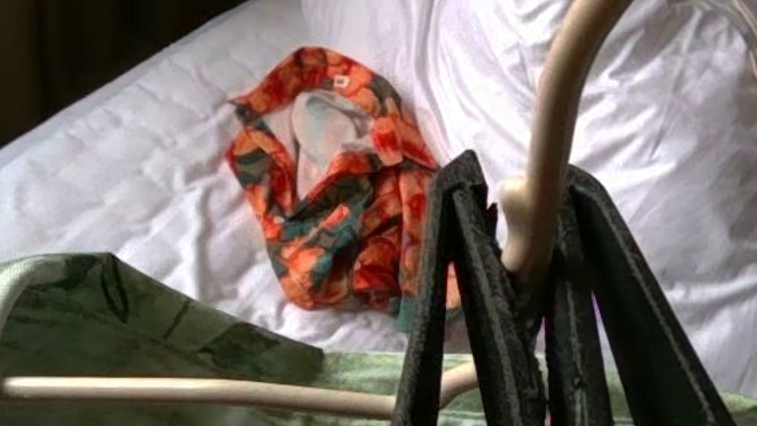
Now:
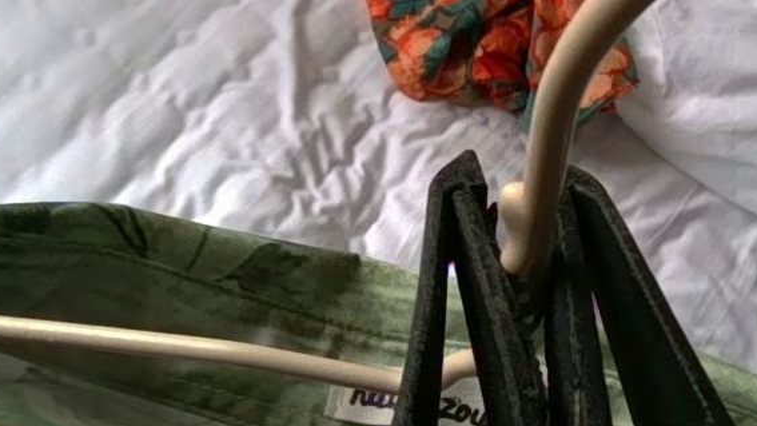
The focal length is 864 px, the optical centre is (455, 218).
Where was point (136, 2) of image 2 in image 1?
[56, 237]
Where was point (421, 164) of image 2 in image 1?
hidden
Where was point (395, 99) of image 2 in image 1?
[288, 309]
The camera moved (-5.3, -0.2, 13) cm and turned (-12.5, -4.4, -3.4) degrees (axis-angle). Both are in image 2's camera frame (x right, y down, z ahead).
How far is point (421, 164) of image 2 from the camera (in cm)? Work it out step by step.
In image 1: hidden, so can't triangulate
Depth by eye ≈ 81.8 cm
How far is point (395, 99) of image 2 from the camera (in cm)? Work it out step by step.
In image 1: (288, 309)
Lens distortion: small
With the camera's turn undone = (288, 309) rotated by (12.5, 4.4, 3.4) degrees = (356, 112)
Shift in x = 356 − 395 = -39 px
Pixels from centre = 356 − 455 = -99 px
Depth = (focal length × move right − pixels from centre × move ahead) ÷ shift = (864 × (-5.3) − (-99) × 13) ÷ (-39) = (-4579.2 − (-1287)) ÷ (-39) = -3292.2 ÷ (-39) = 84.4 cm
